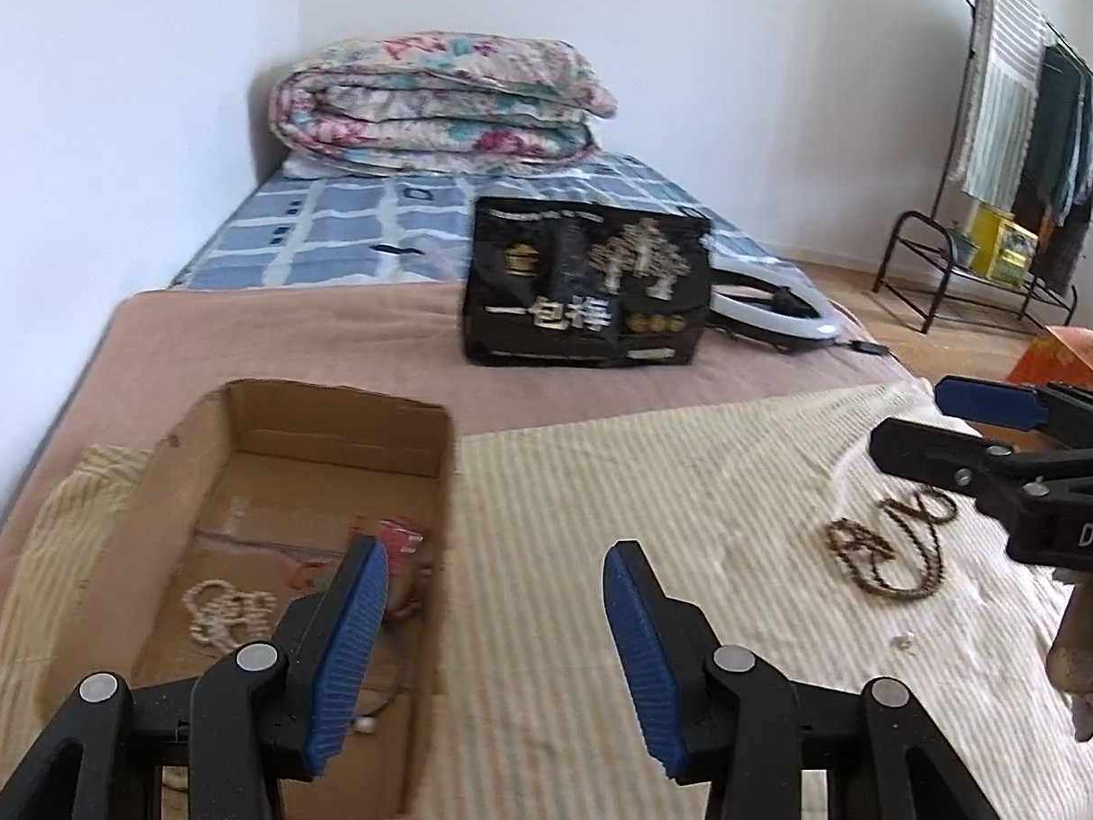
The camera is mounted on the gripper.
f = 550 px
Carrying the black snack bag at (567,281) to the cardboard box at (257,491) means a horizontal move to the left in the frame.
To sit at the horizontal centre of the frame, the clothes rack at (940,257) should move left.
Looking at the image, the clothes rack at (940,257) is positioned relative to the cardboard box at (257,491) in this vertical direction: up.
